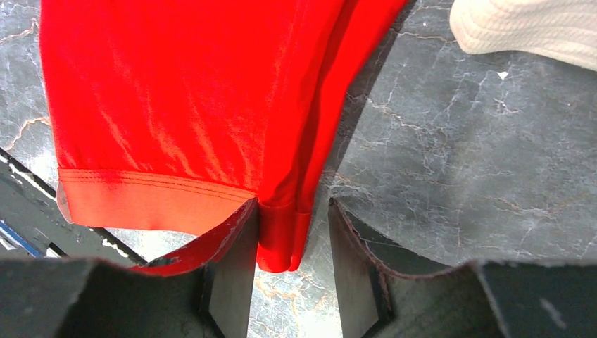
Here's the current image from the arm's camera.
Along the gripper's pointing direction, the red cloth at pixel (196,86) lies ahead of the fingertips by 0.054 metres.
With respect to the gripper tips, the lateral displacement of the beige garment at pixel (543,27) is 0.067 metres right.
The lateral move that lines the hand up with the red cloth is 0.052 metres left.
Seen from the camera, the beige garment lies at a depth of 0.080 metres.
